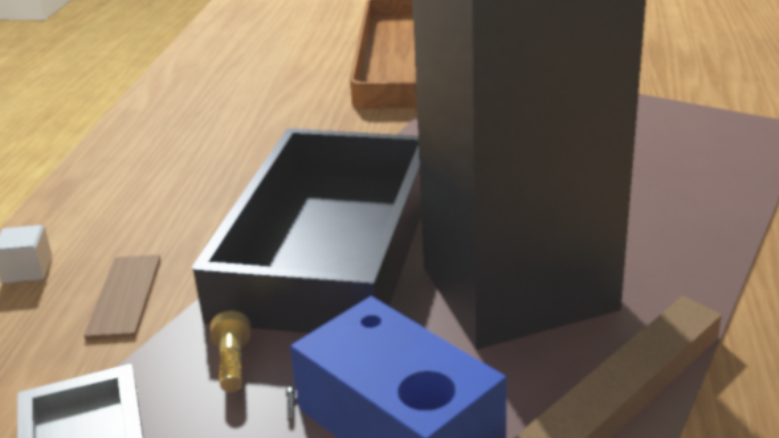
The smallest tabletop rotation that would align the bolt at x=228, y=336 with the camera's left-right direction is 82°.
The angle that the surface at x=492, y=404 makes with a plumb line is 0°.
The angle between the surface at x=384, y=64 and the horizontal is 0°.
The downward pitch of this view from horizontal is 32°.
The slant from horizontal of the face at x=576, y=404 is 0°.
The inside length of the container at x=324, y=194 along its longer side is 5.6 inches.
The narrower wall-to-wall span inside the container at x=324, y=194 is 3.2 inches.
